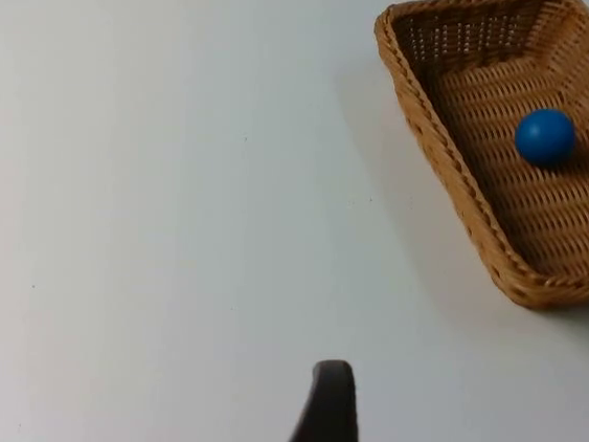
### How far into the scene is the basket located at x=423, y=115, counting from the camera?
I'd say 19.1 inches.

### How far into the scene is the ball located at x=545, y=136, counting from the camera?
I'd say 19.7 inches.

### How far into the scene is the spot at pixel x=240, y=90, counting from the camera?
I'd say 23.1 inches.

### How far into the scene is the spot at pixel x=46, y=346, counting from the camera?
I'd say 16.8 inches.

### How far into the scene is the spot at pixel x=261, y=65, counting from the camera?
I'd say 24.0 inches.

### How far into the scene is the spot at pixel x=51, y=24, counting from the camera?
I'd say 25.1 inches.

